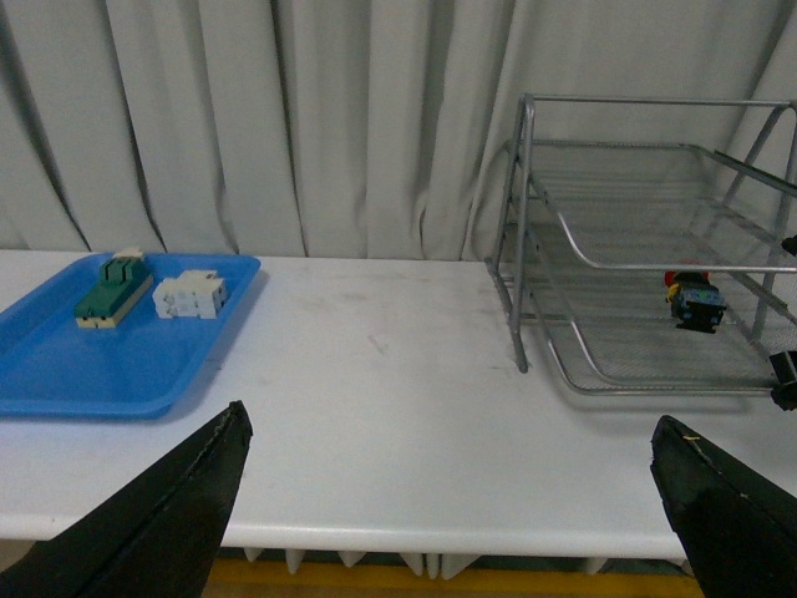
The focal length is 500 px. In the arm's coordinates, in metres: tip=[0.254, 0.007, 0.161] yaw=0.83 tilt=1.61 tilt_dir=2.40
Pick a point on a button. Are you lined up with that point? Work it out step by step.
Button: pixel (694, 300)
Where the gripper would land if lowered straight down: below the image
Offset right in the image ~ 0.256 m
Offset up in the image ~ 0.309 m
Image right, in the arm's axes = (cos(yaw), sin(yaw)) = (cos(0.83), sin(0.83)) = (0.675, 0.738)
Image up, in the arm's axes = (-sin(yaw), cos(yaw)) = (-0.738, 0.675)
Move = offset right * image right + offset up * image up = 0.256 * (0.675, 0.738) + 0.309 * (-0.738, 0.675) = (-0.055, 0.398) m
Target = tip + move = (0.254, 0.007) + (-0.055, 0.398) = (0.199, 0.405) m
Length of the move = sqrt((-0.055)**2 + 0.398**2) = 0.402 m
Lined up (within 0.02 m)? 0.402 >= 0.02, so no
